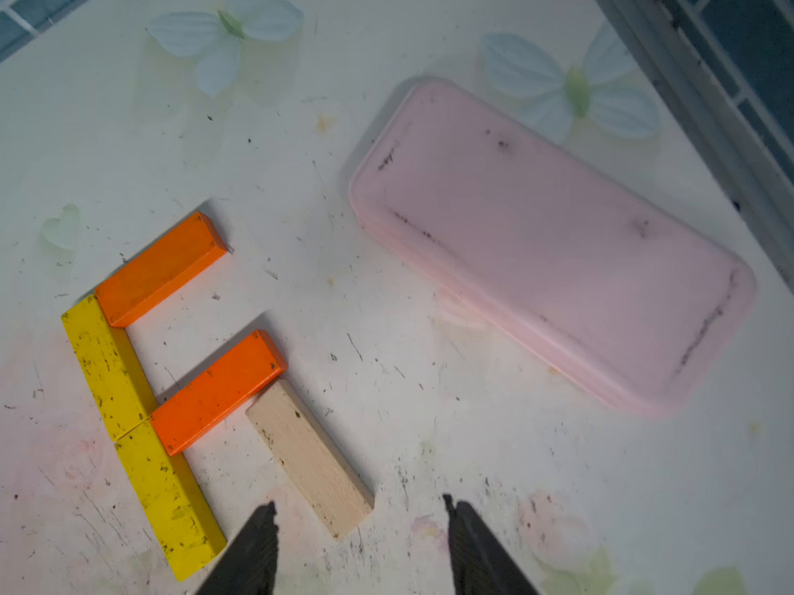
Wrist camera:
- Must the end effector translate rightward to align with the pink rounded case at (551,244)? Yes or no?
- yes
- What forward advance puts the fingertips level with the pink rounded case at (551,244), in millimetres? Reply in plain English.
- The along-axis distance from the fingertips to the pink rounded case at (551,244) works out to 115 mm.
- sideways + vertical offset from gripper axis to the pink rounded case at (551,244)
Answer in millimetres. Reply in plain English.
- To line the gripper up with the pink rounded case at (551,244) in its own frame, it should move 99 mm right and 37 mm up.
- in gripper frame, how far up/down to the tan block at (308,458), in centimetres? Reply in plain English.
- The up/down offset of the tan block at (308,458) from the tool axis, in gripper coordinates, is 7.8 cm down.
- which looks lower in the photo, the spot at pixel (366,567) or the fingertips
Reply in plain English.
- In the photo, the spot at pixel (366,567) appears lower than the fingertips.
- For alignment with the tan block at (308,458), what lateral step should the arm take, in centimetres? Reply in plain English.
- For the fingers to line up with the tan block at (308,458), the hand should shift 2.8 cm left.
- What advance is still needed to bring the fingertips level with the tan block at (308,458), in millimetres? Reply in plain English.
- Counting only the direction the gripper points, the tan block at (308,458) is ahead of the jaw tips by 90 mm.
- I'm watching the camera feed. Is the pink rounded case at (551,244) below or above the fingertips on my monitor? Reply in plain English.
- The pink rounded case at (551,244) appears above the fingertips in the photo.
